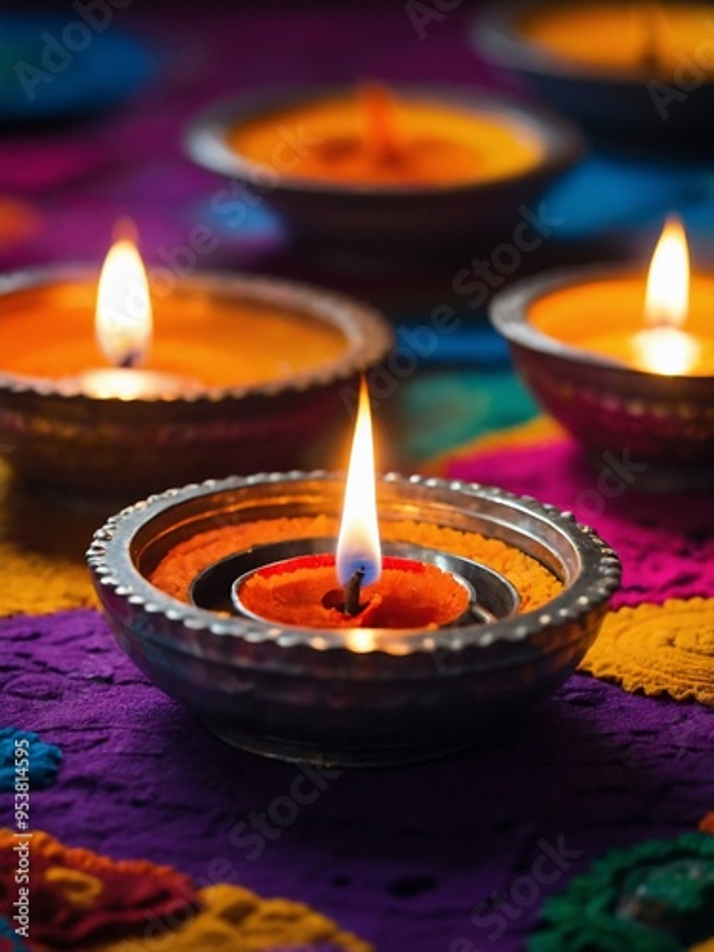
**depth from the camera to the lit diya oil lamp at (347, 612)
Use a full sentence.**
The camera sees the lit diya oil lamp at (347, 612) at a depth of 44.4 cm.

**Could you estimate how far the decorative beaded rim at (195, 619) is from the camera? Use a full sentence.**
From where the picture was taken, the decorative beaded rim at (195, 619) is about 42.5 cm away.

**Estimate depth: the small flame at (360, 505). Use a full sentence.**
Measured from the camera, the small flame at (360, 505) is 44.9 cm away.

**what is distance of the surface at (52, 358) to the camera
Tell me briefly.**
The depth at the surface at (52, 358) is 59.4 cm.

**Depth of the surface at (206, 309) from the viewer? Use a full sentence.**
Along the camera's viewing axis, the surface at (206, 309) is 61.3 cm out.

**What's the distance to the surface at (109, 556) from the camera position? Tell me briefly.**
The surface at (109, 556) sits 44.8 cm from the camera.

